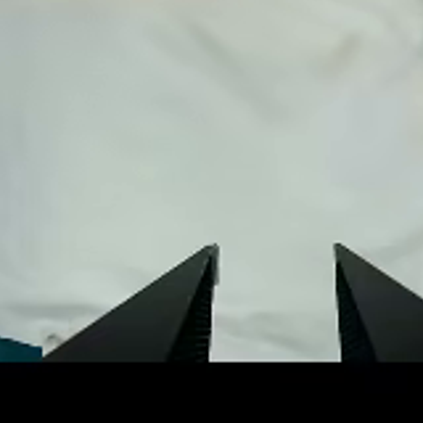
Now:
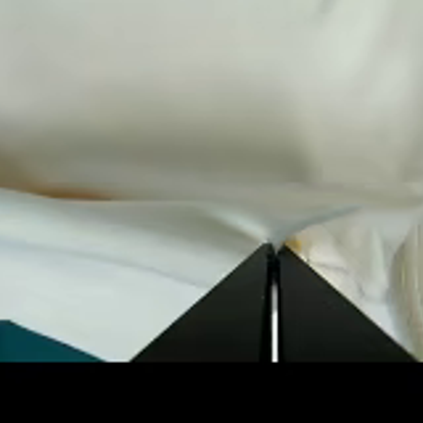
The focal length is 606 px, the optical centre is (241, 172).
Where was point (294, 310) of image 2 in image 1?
on the gripper
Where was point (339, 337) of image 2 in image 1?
on the gripper
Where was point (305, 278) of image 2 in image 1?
on the gripper
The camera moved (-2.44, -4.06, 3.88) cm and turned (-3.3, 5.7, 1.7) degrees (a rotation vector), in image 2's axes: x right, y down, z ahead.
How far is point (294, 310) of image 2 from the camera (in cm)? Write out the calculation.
In image 1: it moves with the camera, so can't triangulate
Depth by eye ~ 12.7 cm
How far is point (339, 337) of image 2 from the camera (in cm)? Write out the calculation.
In image 1: it moves with the camera, so can't triangulate
Depth by eye ~ 11.1 cm
